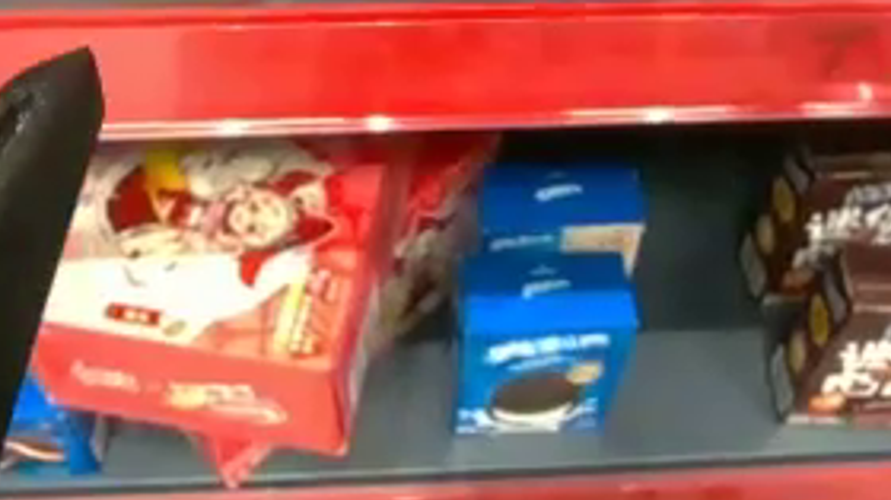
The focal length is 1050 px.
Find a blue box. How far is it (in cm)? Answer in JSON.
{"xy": [542, 304], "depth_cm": 57.5}
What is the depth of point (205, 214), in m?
0.49
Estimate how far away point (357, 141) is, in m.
0.52
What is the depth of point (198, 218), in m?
0.48
